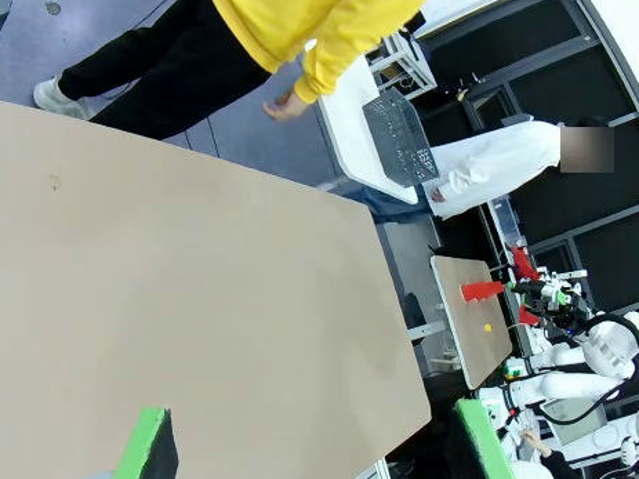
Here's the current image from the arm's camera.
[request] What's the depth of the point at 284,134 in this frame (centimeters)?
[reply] About 290.9 cm
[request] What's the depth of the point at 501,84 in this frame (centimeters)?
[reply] About 430.3 cm
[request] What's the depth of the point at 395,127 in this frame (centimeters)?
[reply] About 161.6 cm
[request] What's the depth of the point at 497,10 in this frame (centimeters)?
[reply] About 426.6 cm
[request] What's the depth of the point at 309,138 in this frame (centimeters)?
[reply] About 318.1 cm
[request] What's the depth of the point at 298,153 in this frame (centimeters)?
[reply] About 297.9 cm
